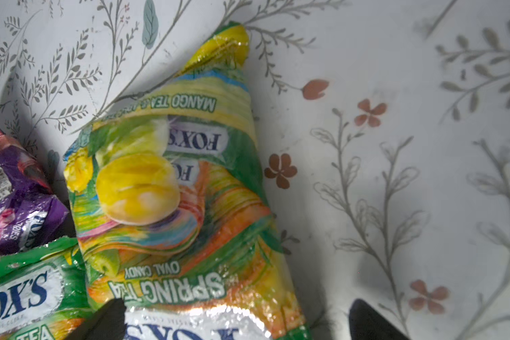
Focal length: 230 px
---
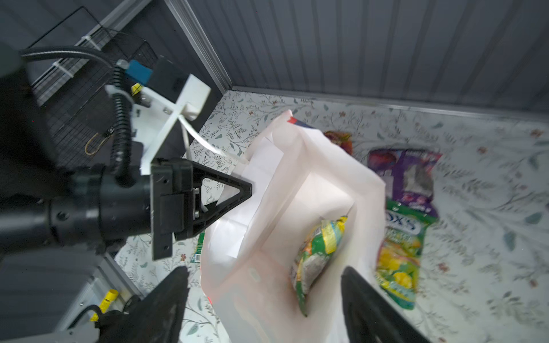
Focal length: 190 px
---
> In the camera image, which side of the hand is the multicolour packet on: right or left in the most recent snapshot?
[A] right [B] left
[A]
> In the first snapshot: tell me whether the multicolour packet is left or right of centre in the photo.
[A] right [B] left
[B]
